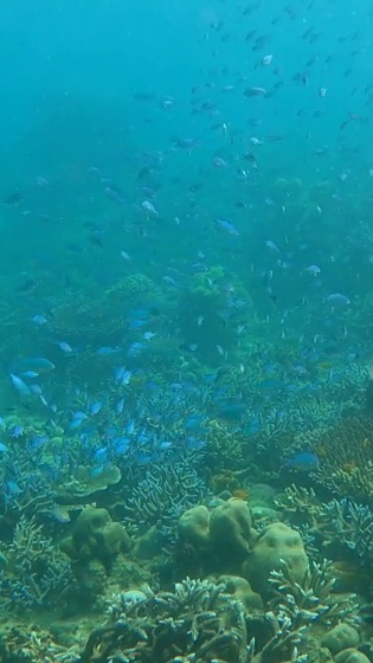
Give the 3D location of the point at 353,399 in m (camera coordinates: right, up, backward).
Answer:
(2.92, -1.15, -11.81)

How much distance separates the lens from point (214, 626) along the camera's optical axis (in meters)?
5.51

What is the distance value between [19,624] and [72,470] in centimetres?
361

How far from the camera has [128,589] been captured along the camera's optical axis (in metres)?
7.34

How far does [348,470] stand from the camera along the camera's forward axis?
8.50 m

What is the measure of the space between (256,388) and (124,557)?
572 cm

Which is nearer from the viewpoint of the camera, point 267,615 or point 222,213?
point 267,615

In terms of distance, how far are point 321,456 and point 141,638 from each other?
14.0 feet

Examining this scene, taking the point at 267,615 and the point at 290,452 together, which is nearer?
the point at 267,615

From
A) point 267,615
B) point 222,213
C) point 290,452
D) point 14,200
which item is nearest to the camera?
point 267,615

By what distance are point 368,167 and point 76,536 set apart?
89.5 feet

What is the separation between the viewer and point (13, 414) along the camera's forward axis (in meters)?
14.5

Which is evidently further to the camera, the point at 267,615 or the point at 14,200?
the point at 14,200

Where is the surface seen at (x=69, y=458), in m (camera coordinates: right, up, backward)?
(-1.78, -1.93, -10.90)

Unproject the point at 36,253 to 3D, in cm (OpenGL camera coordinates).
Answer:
(-624, 333, -2875)

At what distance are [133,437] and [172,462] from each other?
0.85m

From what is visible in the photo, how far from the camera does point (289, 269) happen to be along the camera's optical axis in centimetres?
2067

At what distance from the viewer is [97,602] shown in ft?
23.9

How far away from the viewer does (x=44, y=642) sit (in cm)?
602

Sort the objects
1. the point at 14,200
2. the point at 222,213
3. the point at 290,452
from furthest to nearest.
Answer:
the point at 222,213 → the point at 14,200 → the point at 290,452

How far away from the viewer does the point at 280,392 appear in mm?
13025

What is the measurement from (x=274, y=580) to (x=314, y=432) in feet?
12.9

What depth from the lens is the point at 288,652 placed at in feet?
18.0
